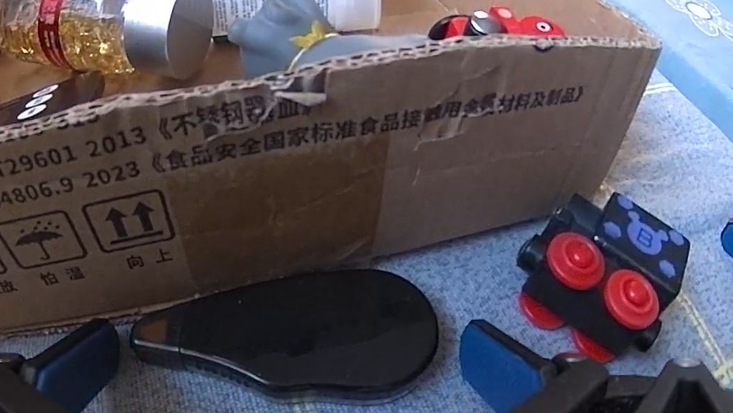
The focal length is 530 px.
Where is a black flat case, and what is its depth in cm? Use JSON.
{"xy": [297, 340], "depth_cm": 14.0}
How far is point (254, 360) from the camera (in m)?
0.136
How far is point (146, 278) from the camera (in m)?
0.143
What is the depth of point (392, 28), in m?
0.243
